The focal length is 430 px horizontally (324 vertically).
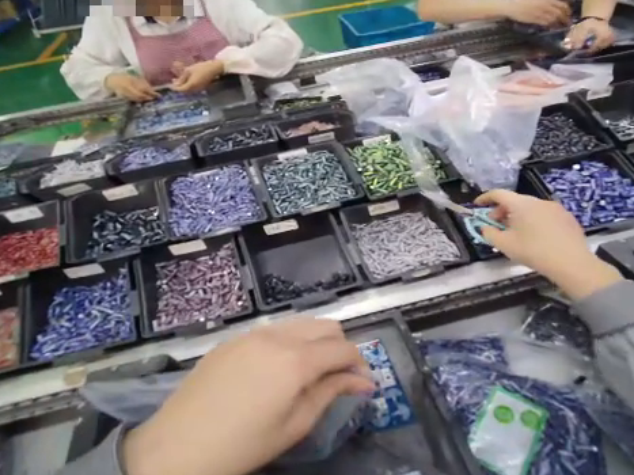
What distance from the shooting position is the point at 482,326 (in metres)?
0.549

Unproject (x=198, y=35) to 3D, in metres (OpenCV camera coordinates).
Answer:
(-0.289, -0.657, 0.989)

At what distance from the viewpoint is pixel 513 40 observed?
1.035 meters

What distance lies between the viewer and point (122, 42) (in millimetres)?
1021

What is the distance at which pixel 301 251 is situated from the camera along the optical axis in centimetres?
57.5

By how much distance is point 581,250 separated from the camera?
14.43 inches

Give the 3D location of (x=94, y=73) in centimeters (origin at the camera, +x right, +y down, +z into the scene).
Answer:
(-53.7, -53.0, 101.3)

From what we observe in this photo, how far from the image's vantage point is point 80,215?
1.898 feet

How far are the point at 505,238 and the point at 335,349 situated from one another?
0.239 metres

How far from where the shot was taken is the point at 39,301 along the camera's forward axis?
1.759 feet

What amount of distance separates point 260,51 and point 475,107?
0.684 m

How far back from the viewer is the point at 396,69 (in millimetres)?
609

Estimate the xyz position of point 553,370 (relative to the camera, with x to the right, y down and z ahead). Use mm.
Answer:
(268, 193, 500)

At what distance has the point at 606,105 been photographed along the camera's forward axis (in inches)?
26.08

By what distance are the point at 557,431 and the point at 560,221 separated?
10.50 inches
